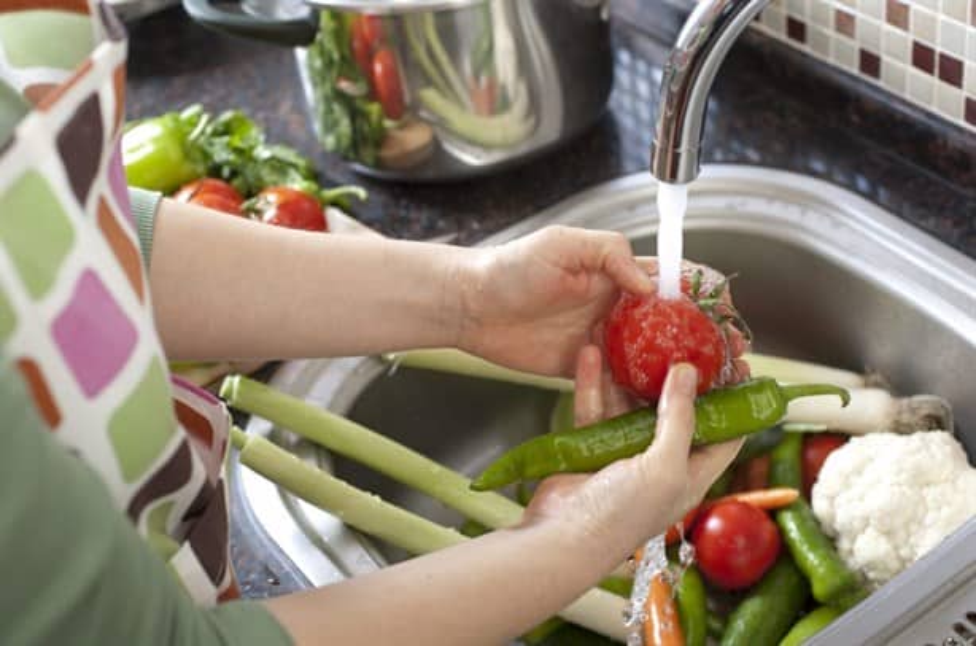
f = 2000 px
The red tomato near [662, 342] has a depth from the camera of 1.09 m.
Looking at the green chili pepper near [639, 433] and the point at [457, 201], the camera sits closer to the green chili pepper near [639, 433].
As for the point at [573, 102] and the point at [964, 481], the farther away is the point at [573, 102].
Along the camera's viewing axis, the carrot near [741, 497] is 1.24 m out.
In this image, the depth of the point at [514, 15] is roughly 1.30 m.
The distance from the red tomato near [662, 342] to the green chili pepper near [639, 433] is 0.05 m.
